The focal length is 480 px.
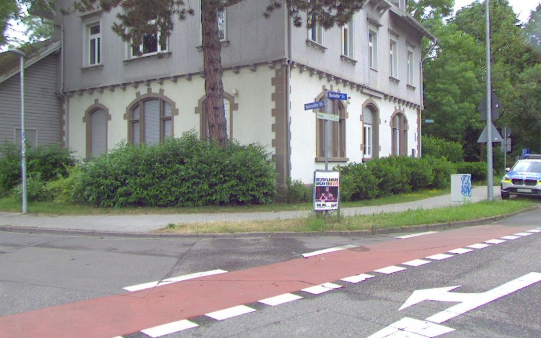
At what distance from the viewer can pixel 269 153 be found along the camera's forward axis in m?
16.8

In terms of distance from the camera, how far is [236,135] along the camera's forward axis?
17.6 metres

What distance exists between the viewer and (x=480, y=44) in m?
40.6

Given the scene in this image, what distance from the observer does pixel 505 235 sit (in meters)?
9.80

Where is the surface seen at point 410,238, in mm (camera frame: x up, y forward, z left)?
(-1295, 9586, -2711)

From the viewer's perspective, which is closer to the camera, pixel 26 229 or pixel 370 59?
pixel 26 229

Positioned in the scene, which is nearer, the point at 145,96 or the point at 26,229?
the point at 26,229

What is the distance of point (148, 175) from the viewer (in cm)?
1344

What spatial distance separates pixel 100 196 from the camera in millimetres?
13833

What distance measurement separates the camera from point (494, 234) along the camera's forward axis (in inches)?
399

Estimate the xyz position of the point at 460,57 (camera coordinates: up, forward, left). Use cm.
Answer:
(871, 3991, -1538)

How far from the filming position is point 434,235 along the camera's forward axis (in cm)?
980

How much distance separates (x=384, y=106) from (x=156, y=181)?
14851 mm

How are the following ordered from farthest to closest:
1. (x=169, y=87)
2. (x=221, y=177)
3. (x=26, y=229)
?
(x=169, y=87) > (x=221, y=177) > (x=26, y=229)

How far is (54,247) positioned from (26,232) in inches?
95.0

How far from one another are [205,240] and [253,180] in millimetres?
4689

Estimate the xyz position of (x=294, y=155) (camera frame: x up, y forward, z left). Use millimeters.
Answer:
(481, 17119, -839)

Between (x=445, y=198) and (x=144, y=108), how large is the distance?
12.6 m

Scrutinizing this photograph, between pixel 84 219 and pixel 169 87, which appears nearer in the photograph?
pixel 84 219

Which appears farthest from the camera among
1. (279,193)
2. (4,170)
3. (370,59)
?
(370,59)

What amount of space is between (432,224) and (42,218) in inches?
385

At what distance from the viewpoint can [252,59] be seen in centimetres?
1698

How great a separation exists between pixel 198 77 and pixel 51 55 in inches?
373
